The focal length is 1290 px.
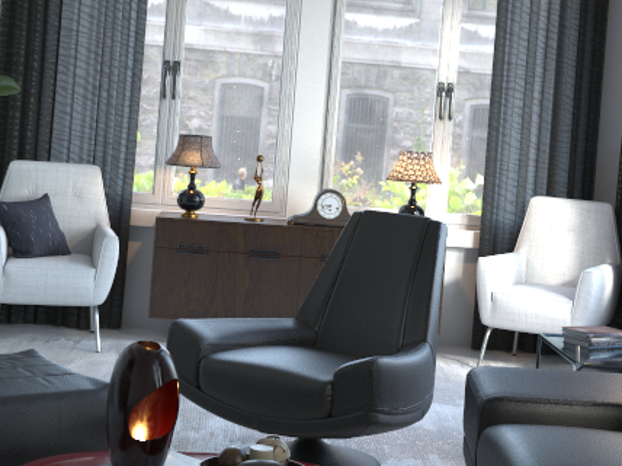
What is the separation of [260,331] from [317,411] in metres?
0.60

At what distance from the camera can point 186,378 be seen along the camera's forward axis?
4172 millimetres

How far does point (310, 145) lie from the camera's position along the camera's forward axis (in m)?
6.66

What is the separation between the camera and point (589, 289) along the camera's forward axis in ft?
19.2

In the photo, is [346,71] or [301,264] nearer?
[301,264]

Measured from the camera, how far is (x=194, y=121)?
21.8 feet

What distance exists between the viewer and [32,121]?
21.2 feet

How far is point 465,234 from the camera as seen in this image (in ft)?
21.9

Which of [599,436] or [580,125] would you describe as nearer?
[599,436]

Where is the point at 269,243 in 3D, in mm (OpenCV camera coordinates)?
(-195, 45, 6208)

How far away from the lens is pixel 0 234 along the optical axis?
582 cm

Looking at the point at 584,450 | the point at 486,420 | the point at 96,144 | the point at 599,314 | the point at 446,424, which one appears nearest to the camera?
the point at 584,450

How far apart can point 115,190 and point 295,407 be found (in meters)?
2.88

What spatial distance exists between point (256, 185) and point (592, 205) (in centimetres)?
172

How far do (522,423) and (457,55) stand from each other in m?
3.41

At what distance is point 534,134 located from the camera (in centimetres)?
661

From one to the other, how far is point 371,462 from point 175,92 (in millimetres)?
2874

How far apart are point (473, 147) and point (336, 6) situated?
1028 mm

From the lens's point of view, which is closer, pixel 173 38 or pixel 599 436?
pixel 599 436

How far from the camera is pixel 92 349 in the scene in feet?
19.7

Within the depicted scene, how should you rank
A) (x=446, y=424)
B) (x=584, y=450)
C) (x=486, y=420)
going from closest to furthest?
1. (x=584, y=450)
2. (x=486, y=420)
3. (x=446, y=424)

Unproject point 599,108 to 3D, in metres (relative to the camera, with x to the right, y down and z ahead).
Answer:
(1.51, -0.65, 6.62)

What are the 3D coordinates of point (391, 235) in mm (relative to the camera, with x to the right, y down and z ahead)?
(282, 9, 4491)
